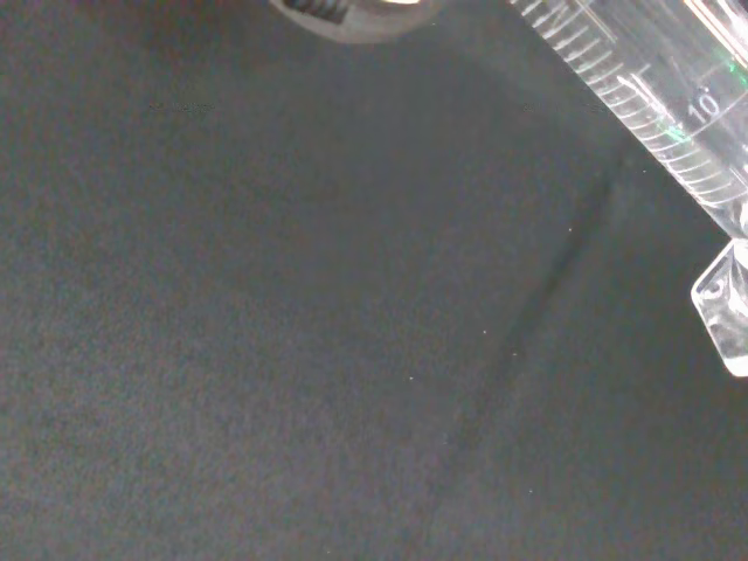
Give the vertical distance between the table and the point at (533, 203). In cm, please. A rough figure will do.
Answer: 0
